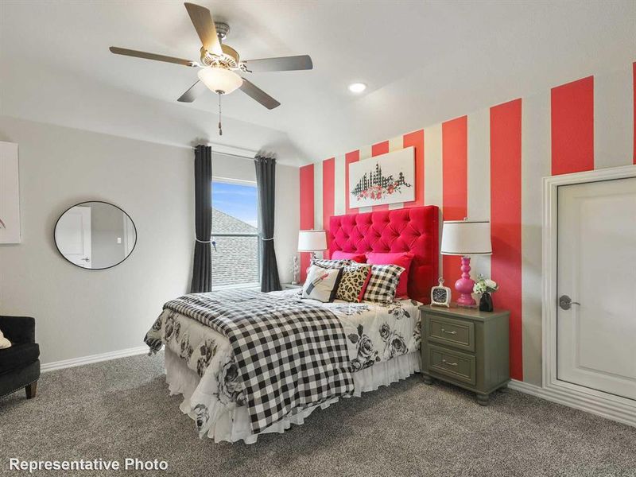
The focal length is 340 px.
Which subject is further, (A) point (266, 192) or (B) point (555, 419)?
(A) point (266, 192)

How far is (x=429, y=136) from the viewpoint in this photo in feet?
12.0

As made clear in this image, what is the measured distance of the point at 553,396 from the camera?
2744 millimetres

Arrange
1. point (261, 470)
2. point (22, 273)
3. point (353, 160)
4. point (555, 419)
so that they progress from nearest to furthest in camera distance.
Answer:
point (261, 470), point (555, 419), point (22, 273), point (353, 160)

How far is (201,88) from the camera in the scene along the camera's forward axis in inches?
106

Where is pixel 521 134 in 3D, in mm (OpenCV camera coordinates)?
(1784, -908, 2967)

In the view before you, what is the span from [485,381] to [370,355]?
918 millimetres

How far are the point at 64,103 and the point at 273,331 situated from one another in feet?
10.5

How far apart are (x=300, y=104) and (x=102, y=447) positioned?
3530 millimetres

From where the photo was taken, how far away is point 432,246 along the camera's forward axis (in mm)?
3537

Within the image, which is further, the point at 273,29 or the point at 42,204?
the point at 42,204

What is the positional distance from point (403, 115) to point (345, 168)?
1211mm

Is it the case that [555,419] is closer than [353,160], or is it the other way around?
[555,419]

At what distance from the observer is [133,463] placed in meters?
1.97

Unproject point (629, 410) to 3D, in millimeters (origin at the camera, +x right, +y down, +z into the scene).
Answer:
(2199, 1216, 2396)

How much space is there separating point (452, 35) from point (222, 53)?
1.71m

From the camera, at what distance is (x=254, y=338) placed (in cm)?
214

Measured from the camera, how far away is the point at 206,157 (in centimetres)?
439

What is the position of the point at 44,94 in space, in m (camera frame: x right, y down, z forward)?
(-2.63, -1.39, 3.26)

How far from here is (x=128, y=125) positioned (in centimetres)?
383

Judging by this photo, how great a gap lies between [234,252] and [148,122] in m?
2.00

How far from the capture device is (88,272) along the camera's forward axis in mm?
3750

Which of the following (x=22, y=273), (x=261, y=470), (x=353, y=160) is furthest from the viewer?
(x=353, y=160)
